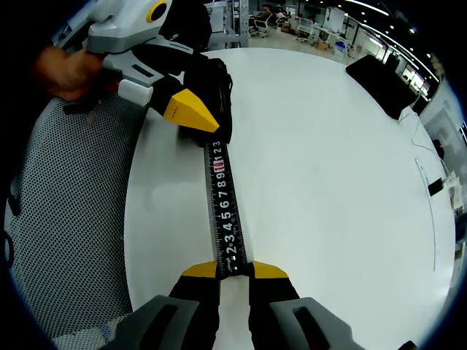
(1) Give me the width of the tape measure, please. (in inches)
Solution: 0.9 inches
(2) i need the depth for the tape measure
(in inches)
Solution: 4.6 inches
